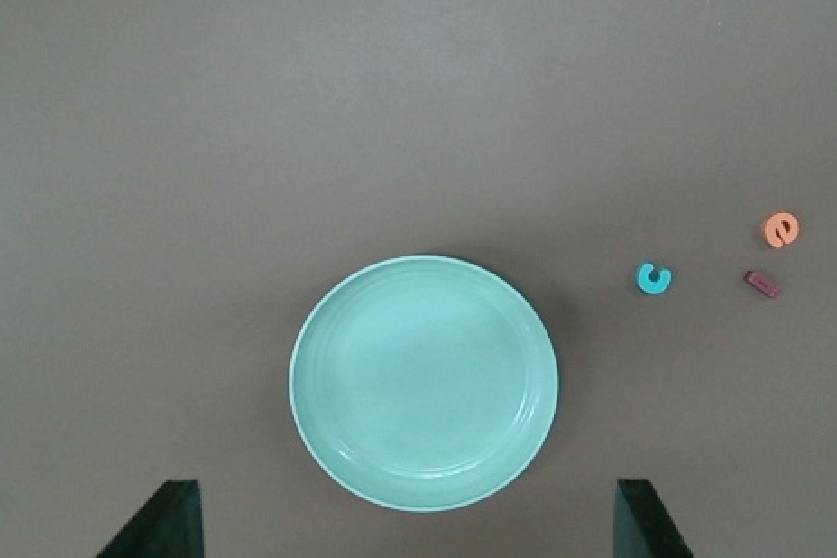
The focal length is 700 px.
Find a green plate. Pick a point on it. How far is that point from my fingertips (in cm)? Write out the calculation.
Where the fingertips would meet: pixel (410, 494), depth ~ 16.4 cm
Green plate: pixel (423, 376), depth ~ 53.3 cm
Ahead = object depth - fingertip depth = 53.3 - 16.4 = 36.9 cm
Right of the fingertips ~ -1.4 cm
Down from the fingertips ~ 4.9 cm
Total distance = sqrt(ahead**2 + right**2 + down**2) = sqrt(36.9**2 + (-1.4)**2 + 4.9**2) = 37.3 cm
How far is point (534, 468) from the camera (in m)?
0.548
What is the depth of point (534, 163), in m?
0.517
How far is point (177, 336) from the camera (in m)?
0.533
